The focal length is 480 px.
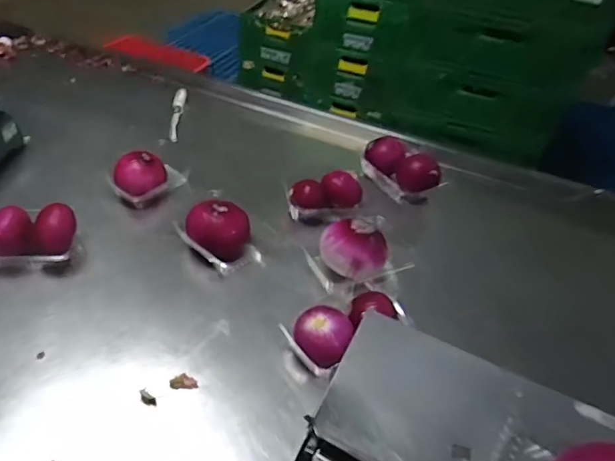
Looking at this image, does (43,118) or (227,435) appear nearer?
(227,435)

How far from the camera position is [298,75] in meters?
2.525

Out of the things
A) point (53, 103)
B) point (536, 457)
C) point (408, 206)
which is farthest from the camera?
point (53, 103)

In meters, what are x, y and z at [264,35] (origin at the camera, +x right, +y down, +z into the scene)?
(-0.229, -0.974, 2.423)

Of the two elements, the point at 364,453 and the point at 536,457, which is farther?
the point at 536,457

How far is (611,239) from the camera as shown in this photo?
1214mm

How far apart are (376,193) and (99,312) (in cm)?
62.7

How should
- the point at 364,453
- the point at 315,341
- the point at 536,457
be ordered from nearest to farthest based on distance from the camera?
the point at 364,453 < the point at 536,457 < the point at 315,341

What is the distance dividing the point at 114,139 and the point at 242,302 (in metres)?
0.539

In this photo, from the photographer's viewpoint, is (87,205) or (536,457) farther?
(87,205)

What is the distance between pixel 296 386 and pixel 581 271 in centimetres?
88.9

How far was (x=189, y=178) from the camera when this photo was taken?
1055 millimetres

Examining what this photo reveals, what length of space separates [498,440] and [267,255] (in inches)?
19.10

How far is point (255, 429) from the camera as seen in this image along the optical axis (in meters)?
0.641

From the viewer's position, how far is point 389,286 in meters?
0.900

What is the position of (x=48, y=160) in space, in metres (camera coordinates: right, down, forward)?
(-0.579, -0.157, 0.995)

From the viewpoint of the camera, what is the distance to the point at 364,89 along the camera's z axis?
2302 millimetres

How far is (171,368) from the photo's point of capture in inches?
26.76

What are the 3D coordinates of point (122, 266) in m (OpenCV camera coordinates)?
(-0.330, 0.064, 0.814)

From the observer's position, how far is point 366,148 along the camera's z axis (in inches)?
42.01

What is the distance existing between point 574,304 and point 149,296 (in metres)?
1.084

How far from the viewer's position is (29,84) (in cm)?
122.1

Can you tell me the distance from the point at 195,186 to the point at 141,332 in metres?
0.437
